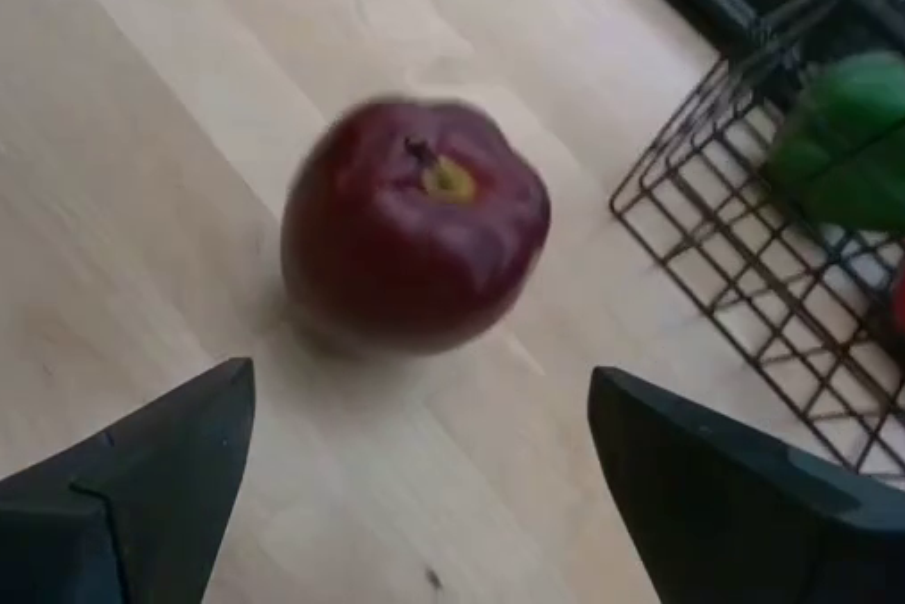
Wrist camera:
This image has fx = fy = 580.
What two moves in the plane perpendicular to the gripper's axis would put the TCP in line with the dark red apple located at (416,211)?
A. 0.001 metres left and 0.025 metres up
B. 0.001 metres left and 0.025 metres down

A

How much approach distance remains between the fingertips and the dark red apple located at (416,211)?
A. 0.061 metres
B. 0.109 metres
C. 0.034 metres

C

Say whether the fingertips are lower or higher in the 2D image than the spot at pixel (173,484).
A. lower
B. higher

B

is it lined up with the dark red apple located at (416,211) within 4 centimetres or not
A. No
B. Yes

B

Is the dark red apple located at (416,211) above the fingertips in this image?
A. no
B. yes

B

